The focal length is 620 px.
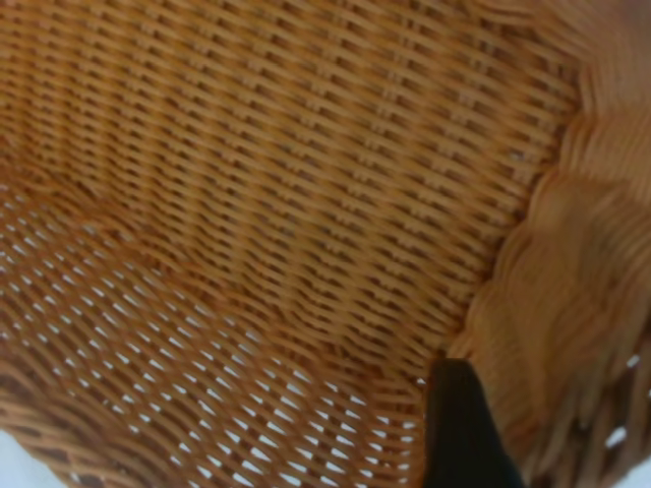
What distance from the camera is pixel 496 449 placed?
3.60 inches

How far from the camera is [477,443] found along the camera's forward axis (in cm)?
9.3

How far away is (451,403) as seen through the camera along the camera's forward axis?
0.105 metres

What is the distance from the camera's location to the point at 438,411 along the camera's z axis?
10.4 cm

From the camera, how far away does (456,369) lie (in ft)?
0.387

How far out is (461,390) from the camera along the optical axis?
10.8cm

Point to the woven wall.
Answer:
[305,183]

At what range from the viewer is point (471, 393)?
0.108 meters

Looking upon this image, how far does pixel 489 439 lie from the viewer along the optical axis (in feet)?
0.309
